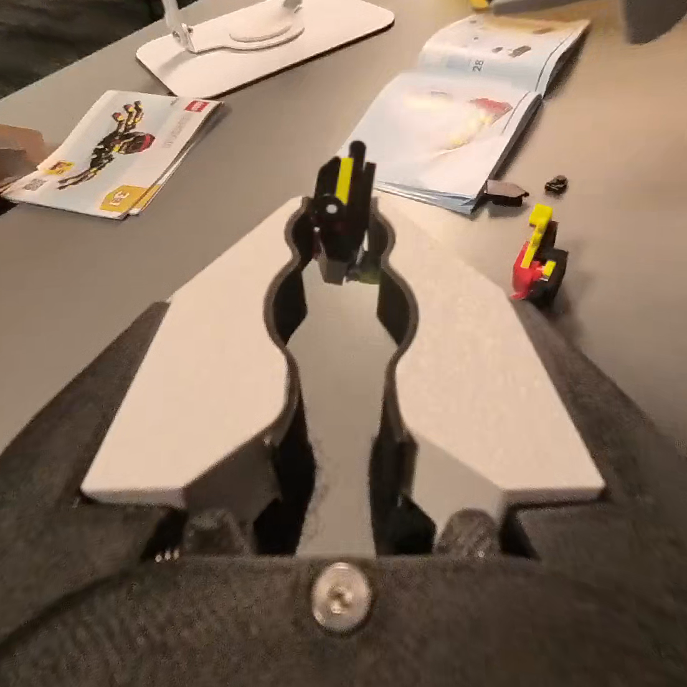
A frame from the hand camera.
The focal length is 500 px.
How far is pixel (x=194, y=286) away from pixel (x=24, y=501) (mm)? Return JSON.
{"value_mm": 45}
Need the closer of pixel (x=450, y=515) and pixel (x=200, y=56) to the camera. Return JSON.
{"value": "pixel (x=450, y=515)"}
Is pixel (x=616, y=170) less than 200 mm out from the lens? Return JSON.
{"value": false}
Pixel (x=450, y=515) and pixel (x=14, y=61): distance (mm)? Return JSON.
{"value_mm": 3003}
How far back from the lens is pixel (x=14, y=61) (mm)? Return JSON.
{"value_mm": 2205}
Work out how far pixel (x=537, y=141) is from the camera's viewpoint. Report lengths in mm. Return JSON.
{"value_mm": 303}
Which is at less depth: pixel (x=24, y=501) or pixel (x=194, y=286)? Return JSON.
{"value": "pixel (x=24, y=501)"}
